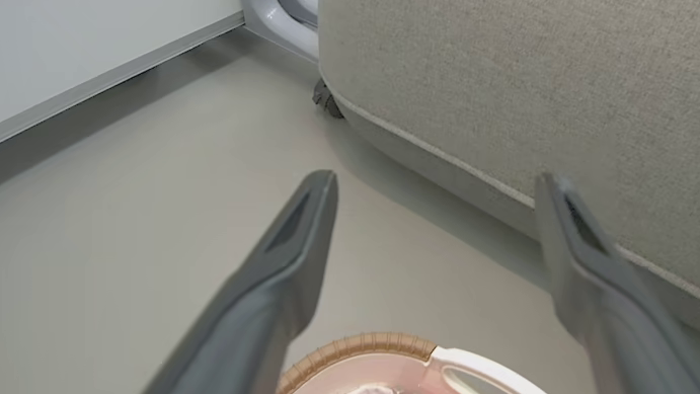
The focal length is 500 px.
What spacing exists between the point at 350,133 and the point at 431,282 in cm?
25.3

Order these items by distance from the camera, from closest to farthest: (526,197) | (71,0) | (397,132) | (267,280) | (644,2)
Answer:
1. (267,280)
2. (644,2)
3. (526,197)
4. (397,132)
5. (71,0)

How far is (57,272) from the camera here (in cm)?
54.4

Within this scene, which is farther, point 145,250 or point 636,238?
point 145,250

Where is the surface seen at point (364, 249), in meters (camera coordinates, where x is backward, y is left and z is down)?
(-0.557, -0.017, 0.059)

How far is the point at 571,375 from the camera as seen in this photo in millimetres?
448

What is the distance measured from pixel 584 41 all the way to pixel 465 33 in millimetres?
94

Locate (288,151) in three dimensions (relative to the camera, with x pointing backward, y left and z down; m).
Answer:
(-0.663, 0.078, -0.060)

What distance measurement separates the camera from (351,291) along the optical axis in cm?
52.2

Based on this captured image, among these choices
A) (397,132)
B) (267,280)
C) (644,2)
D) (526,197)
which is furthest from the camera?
(397,132)

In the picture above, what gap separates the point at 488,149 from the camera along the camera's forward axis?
0.427 m

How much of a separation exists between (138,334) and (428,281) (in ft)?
0.946

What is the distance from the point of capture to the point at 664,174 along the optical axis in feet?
1.073

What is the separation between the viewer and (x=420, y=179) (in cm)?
62.1

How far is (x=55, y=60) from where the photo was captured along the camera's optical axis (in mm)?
589

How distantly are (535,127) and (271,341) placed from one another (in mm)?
349

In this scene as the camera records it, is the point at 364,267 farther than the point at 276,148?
No

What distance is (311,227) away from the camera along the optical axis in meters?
0.100

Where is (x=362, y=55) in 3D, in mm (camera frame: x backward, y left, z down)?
(-475, -13, -136)

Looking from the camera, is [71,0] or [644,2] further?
[71,0]

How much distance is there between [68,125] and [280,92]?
0.276 metres

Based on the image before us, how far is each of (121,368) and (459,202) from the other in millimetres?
391

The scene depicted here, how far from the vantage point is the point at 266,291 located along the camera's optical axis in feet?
0.286
